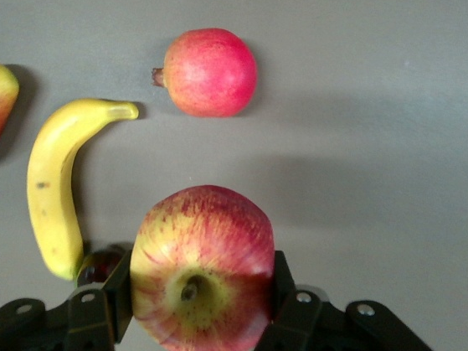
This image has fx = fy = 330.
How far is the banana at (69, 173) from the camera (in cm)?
32.2
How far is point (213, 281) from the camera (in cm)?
13.3
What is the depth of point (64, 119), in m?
0.290
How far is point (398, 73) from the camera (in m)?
0.302
